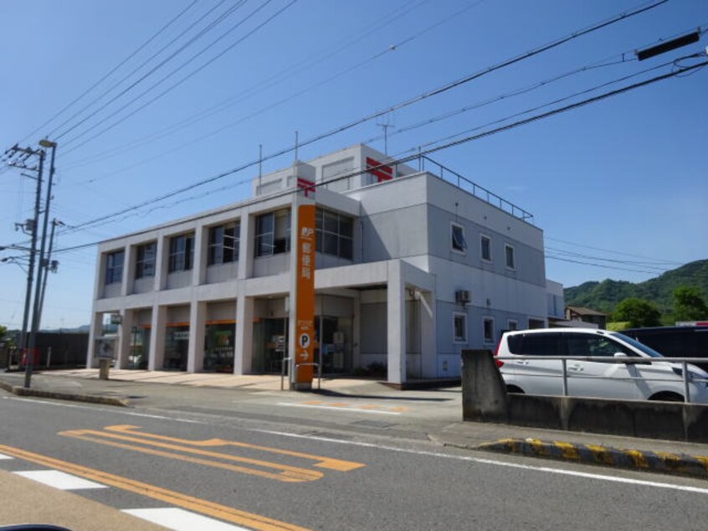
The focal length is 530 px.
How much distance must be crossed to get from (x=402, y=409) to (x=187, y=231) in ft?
75.3

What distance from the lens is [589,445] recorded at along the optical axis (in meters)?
7.59

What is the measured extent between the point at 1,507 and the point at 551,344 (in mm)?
9745

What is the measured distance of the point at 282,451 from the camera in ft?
26.8

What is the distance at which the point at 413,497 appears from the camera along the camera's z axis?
219 inches

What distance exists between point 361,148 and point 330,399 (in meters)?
22.1

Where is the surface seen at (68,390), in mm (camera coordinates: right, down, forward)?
(-10524, 4607, 19609)

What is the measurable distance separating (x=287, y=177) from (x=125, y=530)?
3565cm

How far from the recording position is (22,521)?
188 inches

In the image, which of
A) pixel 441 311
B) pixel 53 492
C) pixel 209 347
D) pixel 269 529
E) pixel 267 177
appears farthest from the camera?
pixel 267 177

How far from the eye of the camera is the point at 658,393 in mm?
9406

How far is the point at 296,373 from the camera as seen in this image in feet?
62.2

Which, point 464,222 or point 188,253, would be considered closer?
point 464,222

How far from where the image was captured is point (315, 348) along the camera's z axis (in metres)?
25.4

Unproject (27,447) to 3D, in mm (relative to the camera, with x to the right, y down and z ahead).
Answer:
(-5279, 2940, 8602)

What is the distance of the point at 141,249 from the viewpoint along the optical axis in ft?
122

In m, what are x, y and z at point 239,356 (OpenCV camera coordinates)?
(-5.83, 4.63, 27.16)

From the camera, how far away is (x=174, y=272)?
33.7 m

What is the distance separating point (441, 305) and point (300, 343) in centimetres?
791

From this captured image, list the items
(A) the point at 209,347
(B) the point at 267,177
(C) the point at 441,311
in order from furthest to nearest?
(B) the point at 267,177
(A) the point at 209,347
(C) the point at 441,311

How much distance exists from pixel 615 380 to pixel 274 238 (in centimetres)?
2037

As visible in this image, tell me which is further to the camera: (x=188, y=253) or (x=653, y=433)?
(x=188, y=253)
